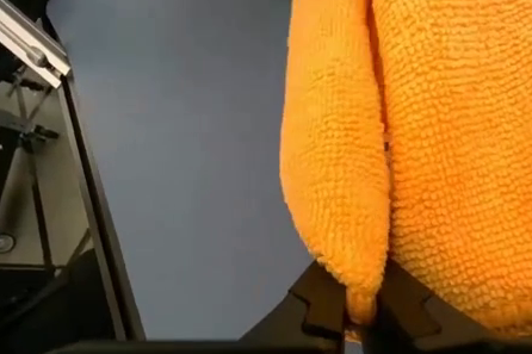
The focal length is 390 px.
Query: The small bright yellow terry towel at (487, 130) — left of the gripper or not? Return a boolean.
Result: False
